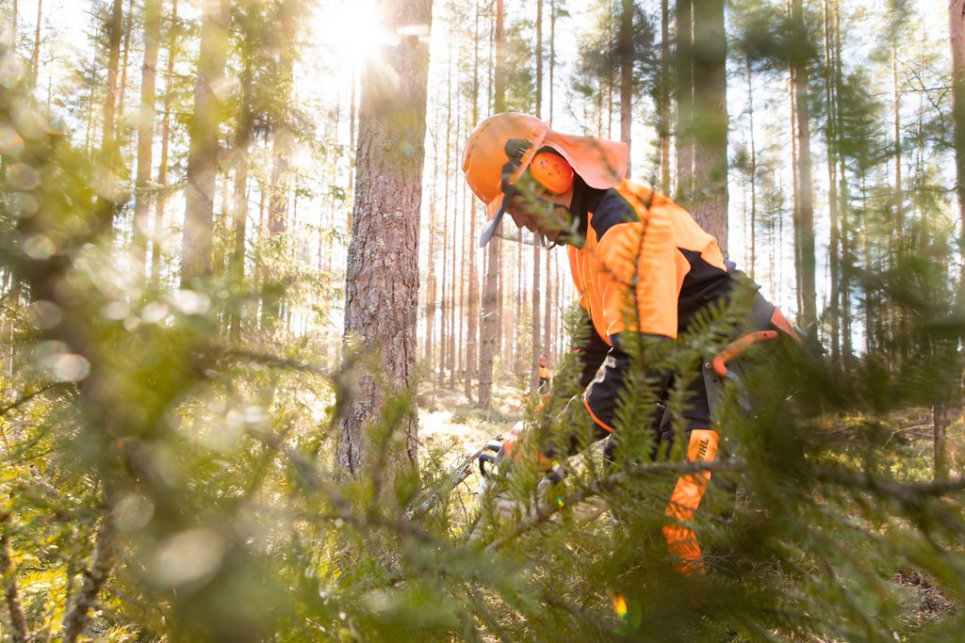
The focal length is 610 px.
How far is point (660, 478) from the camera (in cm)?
76.1
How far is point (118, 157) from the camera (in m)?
0.83
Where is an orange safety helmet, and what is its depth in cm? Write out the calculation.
Position in the image: (526, 150)
Edges: (463, 167), (627, 155)
Size in the image = sqrt((627 - 463)^2 + (167 - 155)^2) = 164 px
True size ≈ 42.9 cm
Depth = focal length * true size / size in the image = 610 * 42.9 / 164 = 159.6 cm
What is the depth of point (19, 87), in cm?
78.2
